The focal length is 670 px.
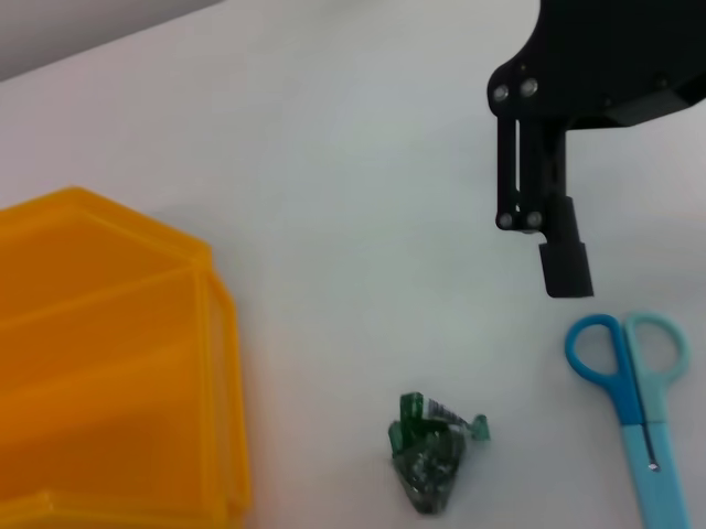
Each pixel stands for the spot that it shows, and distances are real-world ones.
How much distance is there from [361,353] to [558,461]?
109mm

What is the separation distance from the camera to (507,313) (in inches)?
13.52

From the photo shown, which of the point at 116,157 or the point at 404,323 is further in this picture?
the point at 116,157

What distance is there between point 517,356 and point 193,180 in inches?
9.77

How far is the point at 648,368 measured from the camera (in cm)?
31.0

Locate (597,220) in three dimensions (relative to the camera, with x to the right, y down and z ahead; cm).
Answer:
(13.4, -2.5, 36.1)

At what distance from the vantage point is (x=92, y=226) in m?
0.301

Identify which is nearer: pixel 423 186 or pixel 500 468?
pixel 500 468

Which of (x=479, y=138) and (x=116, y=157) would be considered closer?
(x=479, y=138)

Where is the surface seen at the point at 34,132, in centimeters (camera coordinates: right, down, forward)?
(-24.3, -10.6, 53.0)

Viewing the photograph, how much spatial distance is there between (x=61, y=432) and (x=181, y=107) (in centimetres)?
25.0

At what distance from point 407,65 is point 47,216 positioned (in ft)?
0.886

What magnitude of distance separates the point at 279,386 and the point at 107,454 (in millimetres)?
96

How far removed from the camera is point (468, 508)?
29.6 centimetres

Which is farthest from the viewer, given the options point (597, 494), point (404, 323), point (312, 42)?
point (312, 42)

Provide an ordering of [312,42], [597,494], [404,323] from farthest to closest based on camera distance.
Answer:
1. [312,42]
2. [404,323]
3. [597,494]

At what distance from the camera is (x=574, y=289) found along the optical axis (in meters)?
0.215

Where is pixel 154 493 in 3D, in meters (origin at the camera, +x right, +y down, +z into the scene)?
(-0.095, 0.112, 0.336)

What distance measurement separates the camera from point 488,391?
1.060 feet

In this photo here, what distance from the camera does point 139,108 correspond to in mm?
514

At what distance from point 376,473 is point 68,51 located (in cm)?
49.4

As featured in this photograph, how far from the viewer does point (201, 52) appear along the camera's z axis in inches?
20.99

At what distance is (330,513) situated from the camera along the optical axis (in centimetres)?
31.0
